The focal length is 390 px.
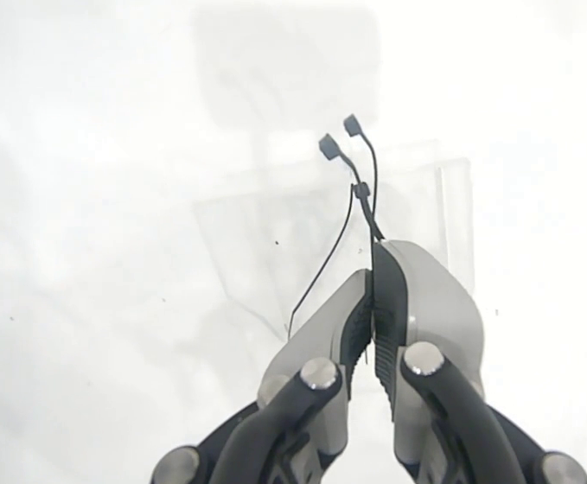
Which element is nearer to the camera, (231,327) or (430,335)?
(430,335)

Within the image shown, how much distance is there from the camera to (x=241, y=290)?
195 millimetres

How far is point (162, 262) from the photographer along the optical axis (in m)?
0.196

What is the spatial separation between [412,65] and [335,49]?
0.030 metres

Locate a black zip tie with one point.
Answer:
[361,190]

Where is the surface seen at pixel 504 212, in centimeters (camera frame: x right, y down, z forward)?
(9.3, -1.3, 15.6)

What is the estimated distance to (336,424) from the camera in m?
0.086

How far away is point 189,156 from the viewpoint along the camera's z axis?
0.175 metres

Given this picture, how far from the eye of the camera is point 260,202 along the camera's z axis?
6.93 inches

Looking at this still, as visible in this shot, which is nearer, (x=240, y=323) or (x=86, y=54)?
(x=86, y=54)

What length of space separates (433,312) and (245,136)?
4.34 inches

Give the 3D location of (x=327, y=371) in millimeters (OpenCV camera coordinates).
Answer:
(8, 29, 84)

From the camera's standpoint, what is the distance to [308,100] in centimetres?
15.7

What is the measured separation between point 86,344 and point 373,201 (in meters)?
0.167

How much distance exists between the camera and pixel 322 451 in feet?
0.282

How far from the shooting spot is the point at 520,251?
0.161 meters

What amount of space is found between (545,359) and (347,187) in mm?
139
